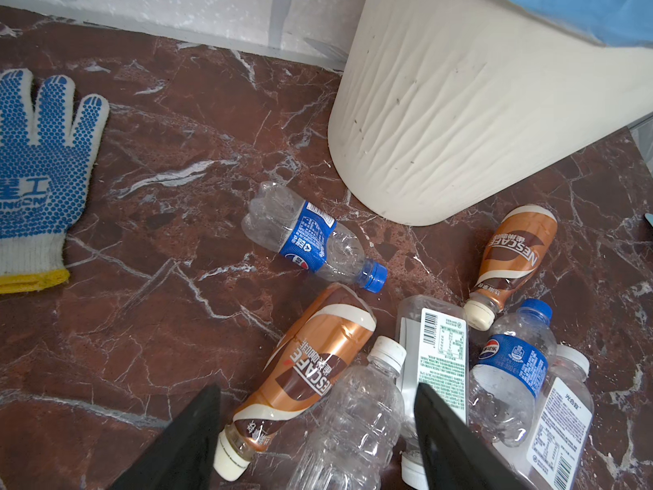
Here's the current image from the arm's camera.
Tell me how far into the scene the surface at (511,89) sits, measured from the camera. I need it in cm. Looks like 17.3 cm.
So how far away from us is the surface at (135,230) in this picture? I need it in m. 0.262 m.
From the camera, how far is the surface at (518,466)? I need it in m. It's about 0.267 m away.
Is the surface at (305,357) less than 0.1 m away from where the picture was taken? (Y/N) N.
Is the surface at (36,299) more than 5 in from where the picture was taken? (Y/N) Y.
